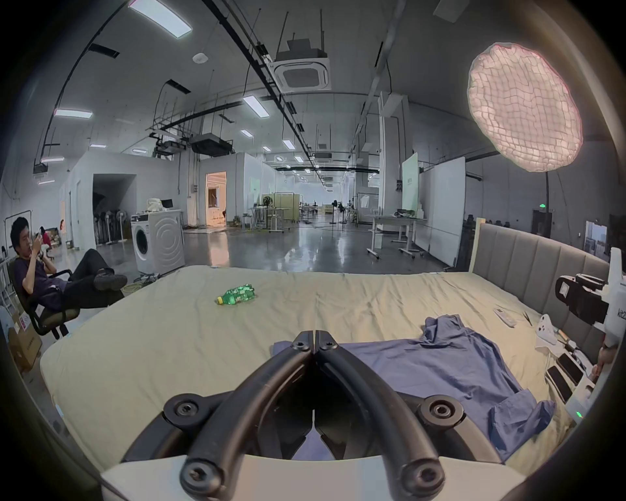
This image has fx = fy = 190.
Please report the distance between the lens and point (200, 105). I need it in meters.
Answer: That's 4.044 meters.
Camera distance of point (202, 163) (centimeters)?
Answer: About 624.3 centimeters from the camera.
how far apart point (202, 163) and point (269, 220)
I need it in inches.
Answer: Around 157.0 inches.
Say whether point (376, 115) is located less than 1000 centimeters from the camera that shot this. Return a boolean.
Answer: true
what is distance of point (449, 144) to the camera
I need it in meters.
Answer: 5.441 meters.
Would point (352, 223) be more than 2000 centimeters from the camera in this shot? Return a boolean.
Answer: false
